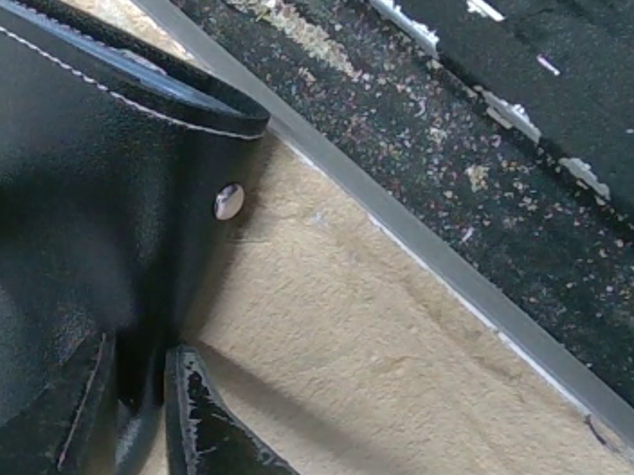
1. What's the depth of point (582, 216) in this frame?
13.9 cm
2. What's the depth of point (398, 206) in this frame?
14.6 cm
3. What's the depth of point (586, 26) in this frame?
11.4 cm
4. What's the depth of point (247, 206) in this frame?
14.1 cm
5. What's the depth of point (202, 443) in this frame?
9.2 cm
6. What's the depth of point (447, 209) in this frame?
14.7 cm
